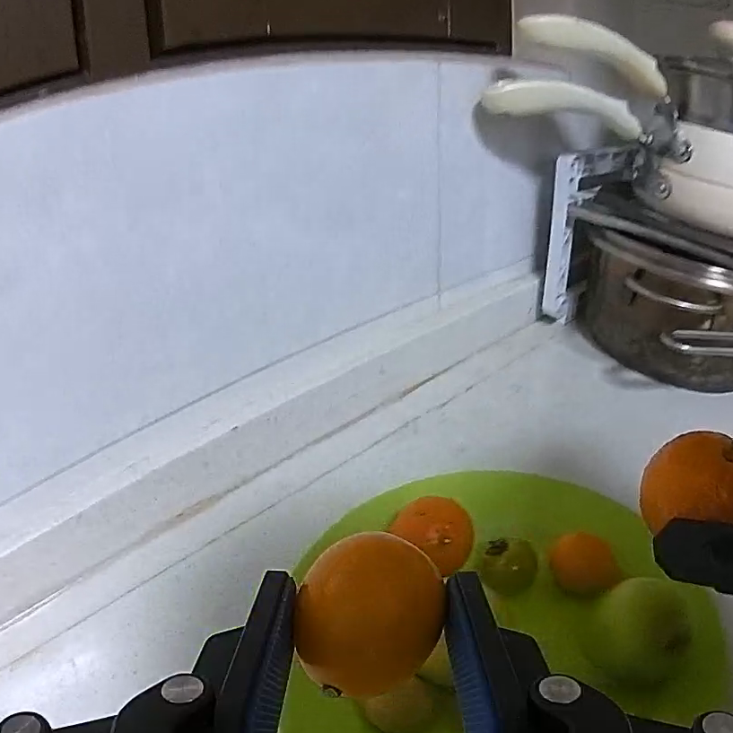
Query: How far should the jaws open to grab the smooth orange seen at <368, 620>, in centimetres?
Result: About 3.1 centimetres across.
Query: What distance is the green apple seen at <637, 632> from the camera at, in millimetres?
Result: About 204 millimetres.
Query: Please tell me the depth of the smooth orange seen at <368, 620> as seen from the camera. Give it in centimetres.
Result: Close to 10.3 centimetres.
